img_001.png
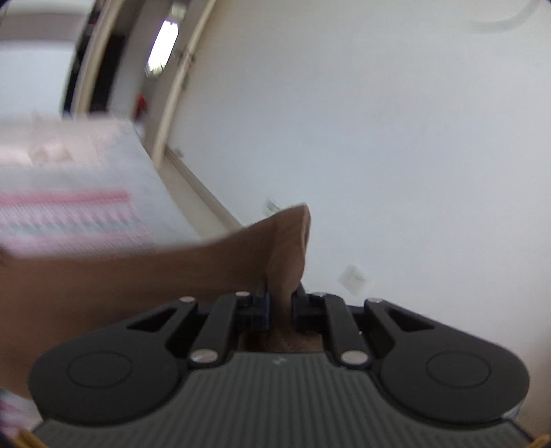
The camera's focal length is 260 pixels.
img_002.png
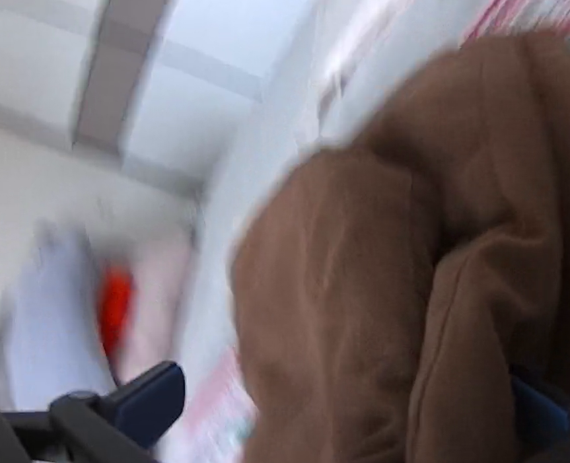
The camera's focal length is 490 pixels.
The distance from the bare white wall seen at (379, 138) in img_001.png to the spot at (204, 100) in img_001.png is 47.2 inches.
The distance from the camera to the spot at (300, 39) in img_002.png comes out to 46.4 inches.
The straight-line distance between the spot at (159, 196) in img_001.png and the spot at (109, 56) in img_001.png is 131.1 inches.
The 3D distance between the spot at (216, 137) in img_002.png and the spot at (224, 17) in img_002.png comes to 24.9 inches.
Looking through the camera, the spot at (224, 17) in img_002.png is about 75.3 inches away.
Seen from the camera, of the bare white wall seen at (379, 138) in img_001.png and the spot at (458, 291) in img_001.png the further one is the bare white wall seen at (379, 138) in img_001.png.
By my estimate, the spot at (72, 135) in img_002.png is 94.0 inches from the camera.
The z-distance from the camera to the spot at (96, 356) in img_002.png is 45.4 inches.
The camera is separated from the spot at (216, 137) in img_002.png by 93.3 inches.
